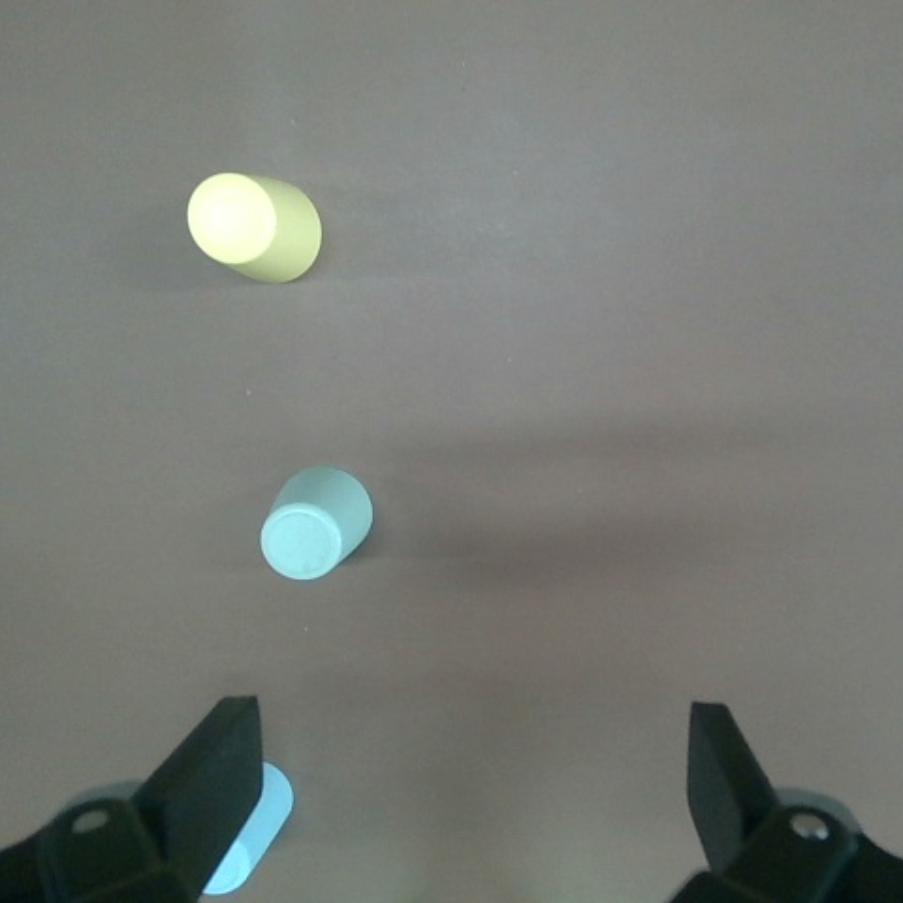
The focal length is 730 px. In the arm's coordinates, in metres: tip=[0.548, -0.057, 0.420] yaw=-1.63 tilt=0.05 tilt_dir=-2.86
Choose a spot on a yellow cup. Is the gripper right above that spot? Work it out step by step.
Yellow cup: at (254, 224)
Spot straight below the gripper: (501, 442)
Gap right in the picture ~ -0.154 m
Gap up in the picture ~ 0.157 m
Picture right, in the arm's axes = (cos(yaw), sin(yaw)) = (cos(-1.63), sin(-1.63)) = (-0.059, -0.998)
Picture up, in the arm's axes = (-sin(yaw), cos(yaw)) = (0.998, -0.059)
Move = gap right * picture right + gap up * picture up = -0.154 * (-0.059, -0.998) + 0.157 * (0.998, -0.059) = (0.166, 0.144) m
New position = tip + move = (0.548, -0.057) + (0.166, 0.144) = (0.714, 0.087) m
Distance to move = sqrt(0.166**2 + 0.144**2) = 0.220 m
Lined up (within 0.02 m)? 0.220 >= 0.02, so no
